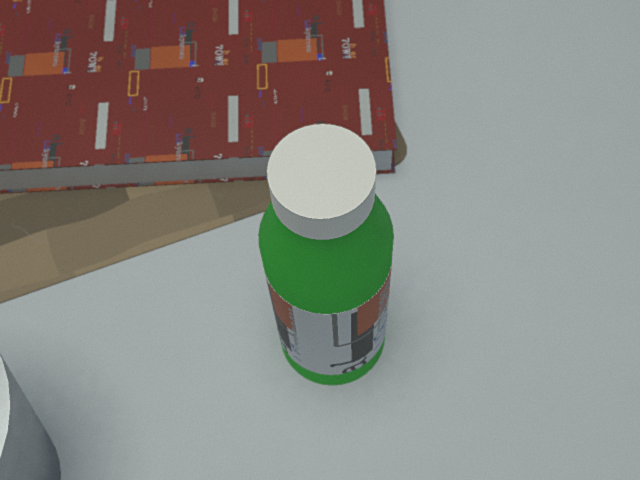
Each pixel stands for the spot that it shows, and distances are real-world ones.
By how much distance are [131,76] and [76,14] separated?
0.151 feet

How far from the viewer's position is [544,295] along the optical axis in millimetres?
375

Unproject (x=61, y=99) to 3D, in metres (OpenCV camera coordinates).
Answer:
(-0.114, -0.062, 0.399)

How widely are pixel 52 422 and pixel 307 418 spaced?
10.2cm

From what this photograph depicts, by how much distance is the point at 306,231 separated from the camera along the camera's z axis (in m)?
0.251

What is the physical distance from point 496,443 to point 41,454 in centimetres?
16.9

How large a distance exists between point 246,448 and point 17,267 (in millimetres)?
128

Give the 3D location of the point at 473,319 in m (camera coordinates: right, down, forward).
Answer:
(0.063, 0.033, 0.372)

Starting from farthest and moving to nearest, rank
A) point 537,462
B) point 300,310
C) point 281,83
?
1. point 281,83
2. point 537,462
3. point 300,310

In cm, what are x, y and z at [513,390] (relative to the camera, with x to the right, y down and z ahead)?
(7.7, 6.0, 35.8)

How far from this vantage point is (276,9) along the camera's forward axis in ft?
1.366

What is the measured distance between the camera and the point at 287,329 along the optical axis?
1.048ft

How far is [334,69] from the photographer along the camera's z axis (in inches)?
15.78

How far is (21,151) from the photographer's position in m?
0.388

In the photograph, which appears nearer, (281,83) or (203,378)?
(203,378)

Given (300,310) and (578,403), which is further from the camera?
(578,403)

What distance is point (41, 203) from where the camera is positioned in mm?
401

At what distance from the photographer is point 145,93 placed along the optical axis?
0.399 meters

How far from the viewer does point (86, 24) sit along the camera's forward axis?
41.7cm

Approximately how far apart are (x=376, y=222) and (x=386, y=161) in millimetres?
130

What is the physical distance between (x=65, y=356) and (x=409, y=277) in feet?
0.479

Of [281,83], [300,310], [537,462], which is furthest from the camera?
[281,83]
